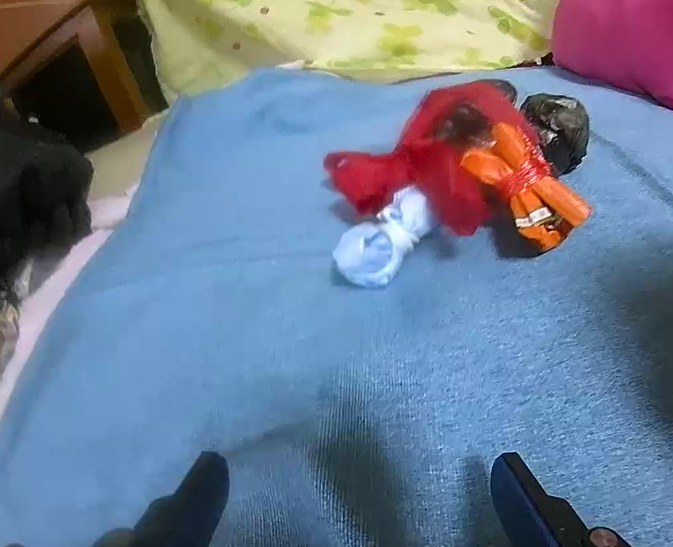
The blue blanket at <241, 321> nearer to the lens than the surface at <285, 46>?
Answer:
Yes
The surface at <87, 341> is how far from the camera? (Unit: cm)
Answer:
Around 26.1 cm.
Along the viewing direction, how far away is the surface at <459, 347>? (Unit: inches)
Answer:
Close to 6.4 in.
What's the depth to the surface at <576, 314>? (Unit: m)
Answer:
That's 0.154 m.
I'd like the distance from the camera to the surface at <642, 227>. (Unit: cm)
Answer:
The surface at <642, 227> sits about 18.2 cm away.
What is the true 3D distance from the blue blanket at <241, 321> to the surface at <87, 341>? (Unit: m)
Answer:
I'd say 0.145 m.
